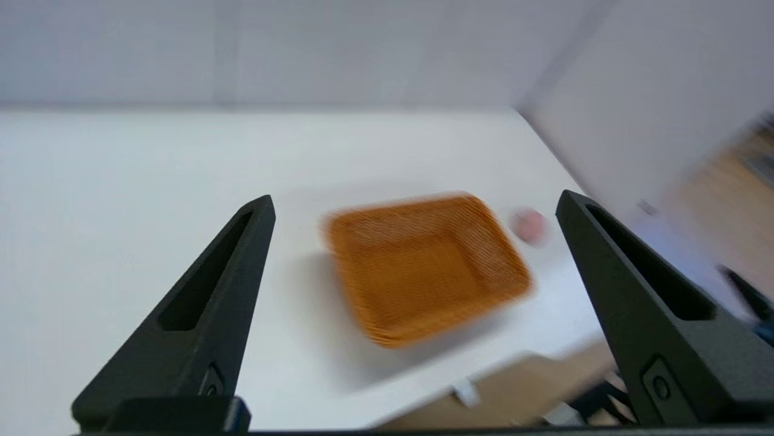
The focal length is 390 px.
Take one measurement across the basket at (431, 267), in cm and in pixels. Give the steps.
Real size ≈ 18.5 cm
Edge pixels: (404, 203), (454, 325)
Size in the image = √((454 − 404)² + (325 − 203)²) = 132 px
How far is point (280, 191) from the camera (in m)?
0.61
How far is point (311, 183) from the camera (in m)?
0.64
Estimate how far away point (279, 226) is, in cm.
57.4
